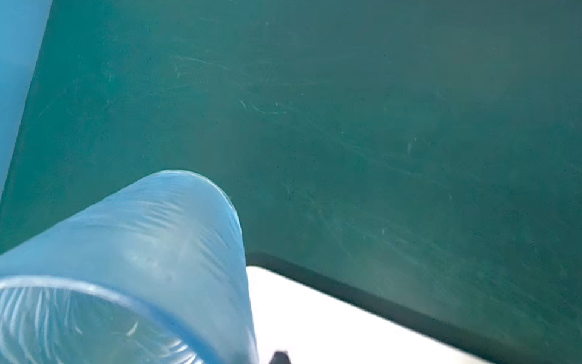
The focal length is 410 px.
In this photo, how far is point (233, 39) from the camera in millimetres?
432

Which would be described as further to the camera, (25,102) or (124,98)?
(25,102)

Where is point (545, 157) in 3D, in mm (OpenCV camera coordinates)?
(176, -18, 312)

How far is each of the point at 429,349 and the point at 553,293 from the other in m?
0.088

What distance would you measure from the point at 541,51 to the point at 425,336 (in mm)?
214

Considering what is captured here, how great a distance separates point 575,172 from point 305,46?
23.2 cm

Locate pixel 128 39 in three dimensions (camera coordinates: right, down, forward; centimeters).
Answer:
(-21.1, -17.3, 49.7)

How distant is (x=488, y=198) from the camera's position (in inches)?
12.72

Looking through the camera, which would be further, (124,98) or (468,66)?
(124,98)

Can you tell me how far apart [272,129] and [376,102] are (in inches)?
3.97

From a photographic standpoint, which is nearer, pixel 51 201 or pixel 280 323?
pixel 280 323

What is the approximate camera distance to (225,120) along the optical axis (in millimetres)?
424

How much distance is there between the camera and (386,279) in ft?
1.131

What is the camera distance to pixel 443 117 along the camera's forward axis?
341 mm

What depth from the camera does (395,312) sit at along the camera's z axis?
0.340 m

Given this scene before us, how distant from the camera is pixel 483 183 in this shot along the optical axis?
325 mm

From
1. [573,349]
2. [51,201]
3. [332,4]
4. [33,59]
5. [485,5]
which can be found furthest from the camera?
[33,59]

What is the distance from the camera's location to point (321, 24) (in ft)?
1.286

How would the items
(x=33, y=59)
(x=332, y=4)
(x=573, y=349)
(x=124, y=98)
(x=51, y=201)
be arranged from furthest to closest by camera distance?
(x=33, y=59) > (x=51, y=201) > (x=124, y=98) > (x=332, y=4) > (x=573, y=349)

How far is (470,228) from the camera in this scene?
1.069 ft

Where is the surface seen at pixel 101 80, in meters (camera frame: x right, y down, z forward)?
(-0.253, -0.127, 0.509)

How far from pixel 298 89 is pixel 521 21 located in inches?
7.17
